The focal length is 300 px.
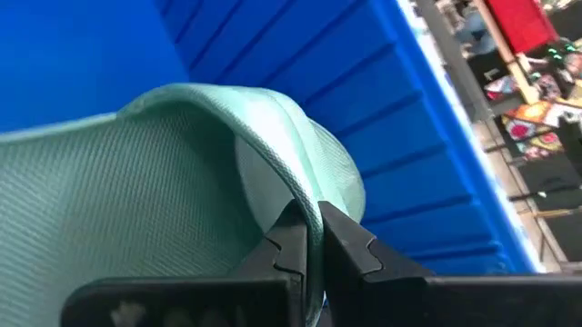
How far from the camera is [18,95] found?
20.5 centimetres

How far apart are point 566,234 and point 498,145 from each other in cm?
158.6

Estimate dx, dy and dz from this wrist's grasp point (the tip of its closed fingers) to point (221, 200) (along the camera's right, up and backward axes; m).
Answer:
(-0.043, -0.001, -0.035)

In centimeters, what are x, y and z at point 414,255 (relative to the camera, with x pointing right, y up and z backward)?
(8.3, -6.3, -19.5)

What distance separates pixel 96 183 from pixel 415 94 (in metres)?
0.17

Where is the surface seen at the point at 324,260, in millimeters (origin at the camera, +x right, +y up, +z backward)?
(10, -29, -88)

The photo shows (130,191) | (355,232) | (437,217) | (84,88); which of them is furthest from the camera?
(84,88)

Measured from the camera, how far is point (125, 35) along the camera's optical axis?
0.863 ft

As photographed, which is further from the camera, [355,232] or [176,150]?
[176,150]

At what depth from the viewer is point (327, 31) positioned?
190mm

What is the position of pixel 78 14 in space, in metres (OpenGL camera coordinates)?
(-0.176, 0.123, -0.246)

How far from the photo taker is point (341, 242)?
0.07 meters

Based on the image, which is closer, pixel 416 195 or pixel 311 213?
pixel 311 213

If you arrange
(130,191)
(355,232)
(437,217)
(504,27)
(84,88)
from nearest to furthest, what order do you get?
(355,232) → (130,191) → (437,217) → (84,88) → (504,27)

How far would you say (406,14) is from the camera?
0.529 ft

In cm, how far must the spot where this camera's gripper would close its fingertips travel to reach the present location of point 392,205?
10.4

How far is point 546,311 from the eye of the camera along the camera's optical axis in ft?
0.12

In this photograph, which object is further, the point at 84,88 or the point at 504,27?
the point at 504,27

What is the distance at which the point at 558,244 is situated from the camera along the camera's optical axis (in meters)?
3.28

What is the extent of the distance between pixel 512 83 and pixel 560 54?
393mm

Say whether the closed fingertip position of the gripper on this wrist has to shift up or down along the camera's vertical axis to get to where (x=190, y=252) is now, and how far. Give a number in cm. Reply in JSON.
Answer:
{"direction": "down", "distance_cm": 2.3}

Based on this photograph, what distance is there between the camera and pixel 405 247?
198mm

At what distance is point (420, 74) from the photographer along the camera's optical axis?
0.16 metres

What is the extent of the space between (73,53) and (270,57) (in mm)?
158

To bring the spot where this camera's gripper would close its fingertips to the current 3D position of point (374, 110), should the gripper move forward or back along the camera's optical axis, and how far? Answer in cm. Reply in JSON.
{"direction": "forward", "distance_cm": 7.6}

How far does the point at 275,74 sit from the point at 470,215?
159mm
